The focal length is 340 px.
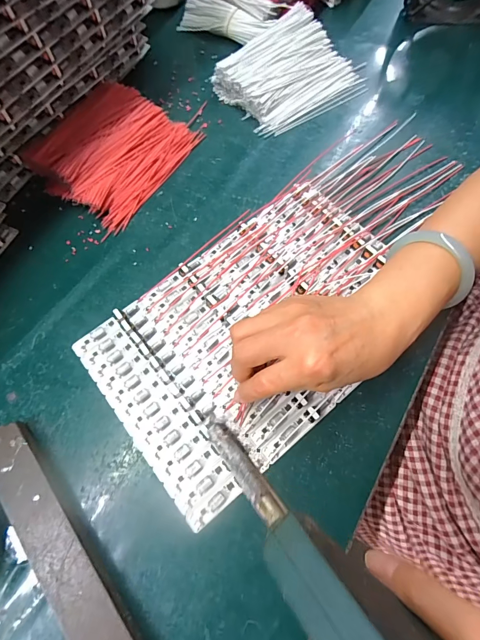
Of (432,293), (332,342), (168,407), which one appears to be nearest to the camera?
(332,342)

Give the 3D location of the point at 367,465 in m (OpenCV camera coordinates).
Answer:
(0.103, 0.118, 0.275)

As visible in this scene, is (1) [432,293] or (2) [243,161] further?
(2) [243,161]

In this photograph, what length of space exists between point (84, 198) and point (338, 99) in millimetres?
336

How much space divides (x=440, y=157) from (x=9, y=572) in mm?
563

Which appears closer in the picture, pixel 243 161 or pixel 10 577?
pixel 10 577

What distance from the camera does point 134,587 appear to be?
0.248 meters

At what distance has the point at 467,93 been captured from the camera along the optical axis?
42.7 cm

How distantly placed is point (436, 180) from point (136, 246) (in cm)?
33.5

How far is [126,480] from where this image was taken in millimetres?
273

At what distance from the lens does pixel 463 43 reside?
47.0 centimetres

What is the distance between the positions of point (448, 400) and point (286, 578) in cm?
27.1

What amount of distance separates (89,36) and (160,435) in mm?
408

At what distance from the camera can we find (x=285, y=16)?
424 mm

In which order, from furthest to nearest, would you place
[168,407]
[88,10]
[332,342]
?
[88,10], [168,407], [332,342]

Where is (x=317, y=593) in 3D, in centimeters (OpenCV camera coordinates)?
(3.3, 11.5, 14.3)

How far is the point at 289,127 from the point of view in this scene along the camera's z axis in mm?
415

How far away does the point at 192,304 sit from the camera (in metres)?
0.324

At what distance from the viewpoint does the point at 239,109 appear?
1.403 feet

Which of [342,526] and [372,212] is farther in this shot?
[372,212]

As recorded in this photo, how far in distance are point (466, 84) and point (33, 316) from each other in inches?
22.88

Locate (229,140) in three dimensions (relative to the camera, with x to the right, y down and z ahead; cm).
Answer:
(-1.2, -21.5, 40.7)

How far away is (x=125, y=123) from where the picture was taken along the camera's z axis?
38.5 centimetres
